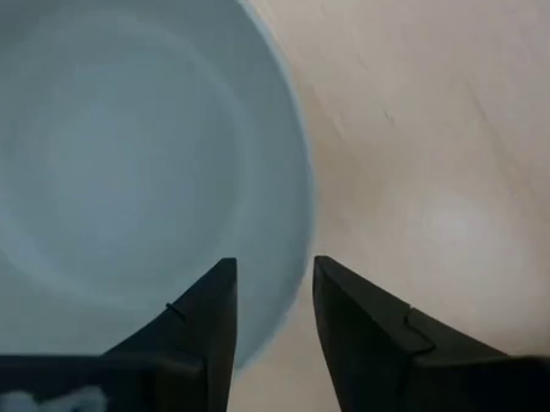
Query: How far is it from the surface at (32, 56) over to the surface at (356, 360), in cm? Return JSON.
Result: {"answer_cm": 15.4}
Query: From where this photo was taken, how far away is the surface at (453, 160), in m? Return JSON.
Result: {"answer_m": 0.160}
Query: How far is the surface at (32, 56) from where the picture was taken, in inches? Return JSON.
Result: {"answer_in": 5.6}
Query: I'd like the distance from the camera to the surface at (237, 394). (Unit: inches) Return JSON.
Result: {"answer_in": 7.5}
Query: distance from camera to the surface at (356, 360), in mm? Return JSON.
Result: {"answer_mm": 77}
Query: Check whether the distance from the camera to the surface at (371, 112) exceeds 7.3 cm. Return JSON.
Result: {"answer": true}
